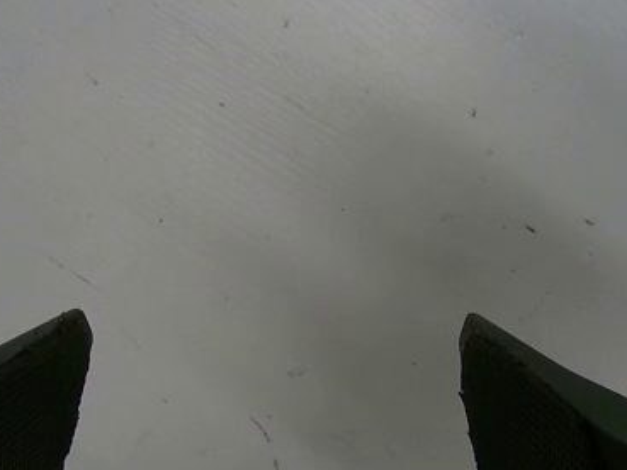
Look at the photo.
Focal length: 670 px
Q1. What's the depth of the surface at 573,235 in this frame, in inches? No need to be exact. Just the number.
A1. 10

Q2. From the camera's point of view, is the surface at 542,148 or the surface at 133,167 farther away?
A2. surface at 133,167

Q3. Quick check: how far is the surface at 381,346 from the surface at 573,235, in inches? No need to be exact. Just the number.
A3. 4

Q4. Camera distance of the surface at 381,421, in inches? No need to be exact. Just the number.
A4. 12

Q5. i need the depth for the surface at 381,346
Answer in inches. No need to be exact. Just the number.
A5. 12

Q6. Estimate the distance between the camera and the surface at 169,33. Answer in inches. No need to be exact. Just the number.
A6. 11

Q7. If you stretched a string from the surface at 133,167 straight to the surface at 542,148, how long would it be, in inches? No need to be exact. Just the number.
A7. 7

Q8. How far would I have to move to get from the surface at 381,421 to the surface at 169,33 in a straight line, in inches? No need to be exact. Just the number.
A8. 8

